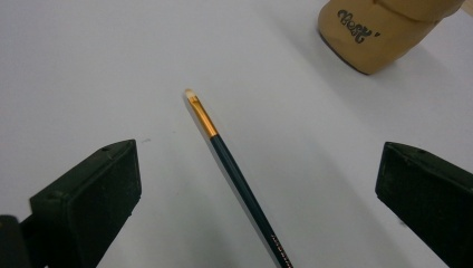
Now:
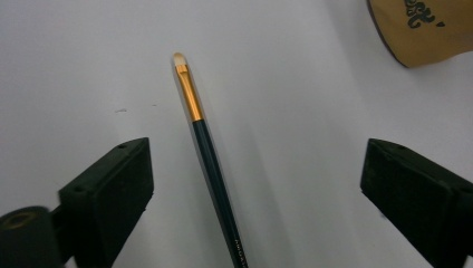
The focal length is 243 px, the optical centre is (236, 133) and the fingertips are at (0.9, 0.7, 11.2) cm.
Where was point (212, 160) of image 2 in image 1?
[235, 167]
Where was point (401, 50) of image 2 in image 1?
[358, 62]
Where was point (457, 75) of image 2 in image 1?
[407, 75]
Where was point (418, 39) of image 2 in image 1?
[367, 49]
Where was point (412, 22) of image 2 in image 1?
[357, 39]
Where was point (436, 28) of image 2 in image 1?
[375, 38]
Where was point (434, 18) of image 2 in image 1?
[371, 31]
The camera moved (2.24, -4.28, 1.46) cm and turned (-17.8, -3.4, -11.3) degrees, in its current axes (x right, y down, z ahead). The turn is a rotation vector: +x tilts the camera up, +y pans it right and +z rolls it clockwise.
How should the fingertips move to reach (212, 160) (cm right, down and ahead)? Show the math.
Same point in image 1: (235, 167)
Lens distortion: small
Corrected for the turn = (235, 167) rotated by (17.8, 3.4, 11.3) degrees = (250, 92)
Shift in y = 92 - 160 = -68 px
Pixels from centre = 92 - 133 = -41 px
Depth = (focal length × move down - pixels from centre × move ahead) / shift = (243 × (-4.28) - (-41) × 1.46) / (-68) = (-1040.04 - (-59.86)) / (-68) = -980.18 / (-68) = 14.4 cm
Right of the camera = (x - centre x) × depth / focal length = (212 - 236) × 14.4 / 243 = -1.4 cm
Down from the camera = (y - centre y) × depth / focal length = (160 - 133) × 14.4 / 243 = 1.6 cm
From the fingertips = (right, down, depth) - fingertips = (-1.4, 1.6, 14.4) - (0.9, 0.7, 11.2) = (-2.3, 0.9, 3.2) cm
Between the fingers? no
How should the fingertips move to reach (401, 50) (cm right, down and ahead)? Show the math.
Same point in image 1: (358, 62)
Lens distortion: small
Corrected for the turn = (358, 62) rotated by (17.8, 3.4, 11.3) degrees = (418, -2)
Shift in y = -2 - 50 = -52 px
Pixels from centre = -2 - 133 = -135 px
Depth = (focal length × move down - pixels from centre × move ahead) / shift = (243 × (-4.28) - (-135) × 1.46) / (-52) = (-1040.04 - (-197.1)) / (-52) = -842.94 / (-52) = 16.2 cm
Right of the camera = (x - centre x) × depth / focal length = (401 - 236) × 16.2 / 243 = 11.0 cm
Down from the camera = (y - centre y) × depth / focal length = (50 - 133) × 16.2 / 243 = -5.5 cm
From the fingertips = (right, down, depth) - fingertips = (11.0, -5.5, 16.2) - (0.9, 0.7, 11.2) = (10.1, -6.2, 5.0) cm
Between the fingers? no
